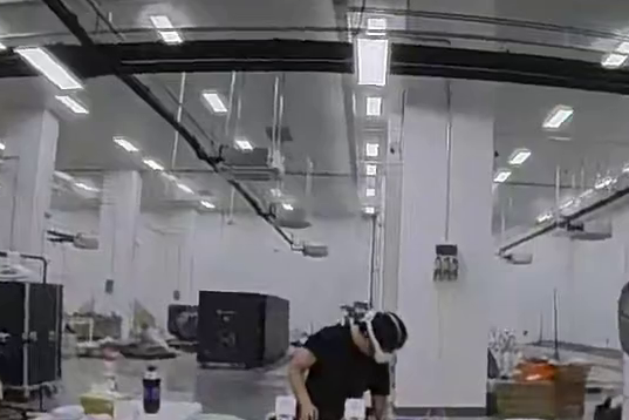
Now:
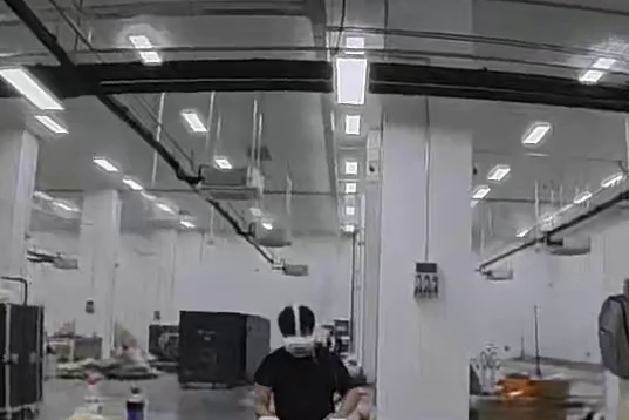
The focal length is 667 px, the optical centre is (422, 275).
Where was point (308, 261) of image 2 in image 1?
[328, 242]
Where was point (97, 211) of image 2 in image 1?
[118, 191]
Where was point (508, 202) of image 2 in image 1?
[529, 186]
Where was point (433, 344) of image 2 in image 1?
[453, 327]
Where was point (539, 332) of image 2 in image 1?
[559, 316]
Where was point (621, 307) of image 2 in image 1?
out of view
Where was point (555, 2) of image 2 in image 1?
out of view
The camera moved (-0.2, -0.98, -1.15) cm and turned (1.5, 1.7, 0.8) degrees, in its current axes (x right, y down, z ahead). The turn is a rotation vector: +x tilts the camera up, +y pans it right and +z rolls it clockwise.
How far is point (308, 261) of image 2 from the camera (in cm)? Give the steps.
Same point in image 1: (328, 242)
Lens distortion: small
Corrected for the turn = (328, 242) rotated by (-1.5, -1.7, -0.8) degrees = (307, 261)
Parallax in x = 307 − 308 = -1 px, too small to triangulate
Estimated depth ≈ 878.3 cm
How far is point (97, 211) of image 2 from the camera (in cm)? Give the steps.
Same point in image 1: (118, 191)
Lens distortion: too large to triangulate
Estimated depth ≈ 818.7 cm
